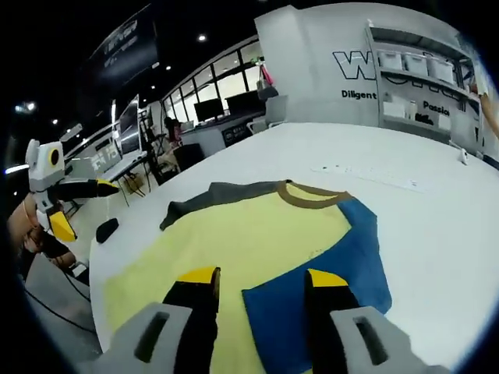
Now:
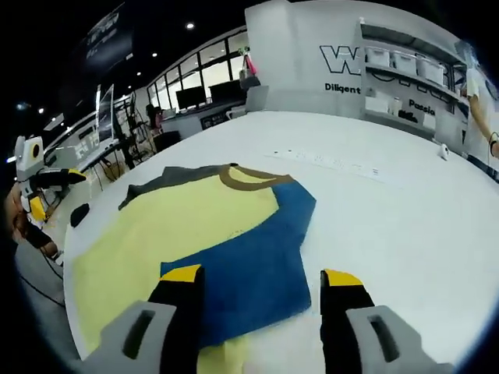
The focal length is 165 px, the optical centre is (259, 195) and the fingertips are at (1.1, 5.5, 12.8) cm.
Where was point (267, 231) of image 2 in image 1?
[347, 250]
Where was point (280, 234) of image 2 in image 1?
[360, 253]
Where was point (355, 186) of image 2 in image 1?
[402, 199]
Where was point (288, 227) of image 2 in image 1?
[365, 246]
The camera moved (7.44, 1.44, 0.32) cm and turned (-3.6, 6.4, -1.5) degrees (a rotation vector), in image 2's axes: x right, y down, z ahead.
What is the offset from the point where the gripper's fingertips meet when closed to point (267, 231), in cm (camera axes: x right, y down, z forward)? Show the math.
In image 1: (347, 250)
Lens distortion: too large to triangulate
Estimated depth ≈ 18.8 cm
Right of the camera = (x - centre x) · depth / focal length = (267 - 259) · 18.8 / 165 = 0.9 cm
Down from the camera = (y - centre y) · depth / focal length = (231 - 195) · 18.8 / 165 = 4.1 cm
From the fingertips = (right, down, depth) - fingertips = (0.9, 4.1, 18.8) - (1.1, 5.5, 12.8) = (-0.2, -1.4, 6.0) cm
Is that point where the fingertips would close? no
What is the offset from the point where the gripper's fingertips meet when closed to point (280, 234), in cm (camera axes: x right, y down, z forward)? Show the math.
In image 1: (360, 253)
Lens distortion: too large to triangulate
Estimated depth ≈ 17.9 cm
Right of the camera ≈ 2.4 cm
Down from the camera ≈ 4.4 cm
From the fingertips = (right, down, depth) - fingertips = (2.4, 4.4, 17.9) - (1.1, 5.5, 12.8) = (1.3, -1.1, 5.1) cm
Is that point where the fingertips would close? no
